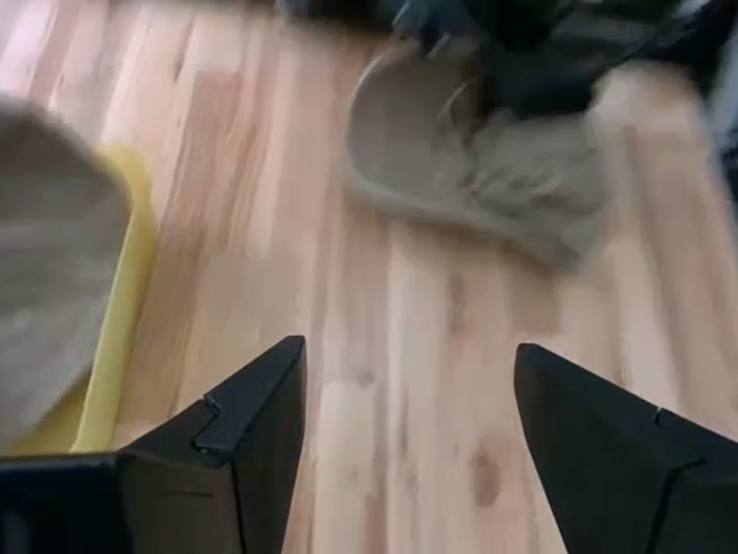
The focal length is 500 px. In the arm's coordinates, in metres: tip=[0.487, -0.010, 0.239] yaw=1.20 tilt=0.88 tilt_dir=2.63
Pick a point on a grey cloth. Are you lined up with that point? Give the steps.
Grey cloth: at (20, 208)
Going straight down, the gripper lands at: (344, 497)
Error right in the picture ~ -0.209 m
Error up in the picture ~ 0.152 m
Picture right, in the arm's axes = (cos(yaw), sin(yaw)) = (cos(1.20), sin(1.20)) = (0.362, 0.932)
Picture up, in the arm's axes = (-sin(yaw), cos(yaw)) = (-0.932, 0.362)
Move = error right * picture right + error up * picture up = -0.209 * (0.362, 0.932) + 0.152 * (-0.932, 0.362) = (-0.217, -0.140) m
Goal = tip + move = (0.487, -0.010) + (-0.217, -0.140) = (0.270, -0.150) m
Length of the move = sqrt((-0.217)**2 + (-0.140)**2) = 0.258 m
Lined up (within 0.02 m)? 0.258 >= 0.02, so no
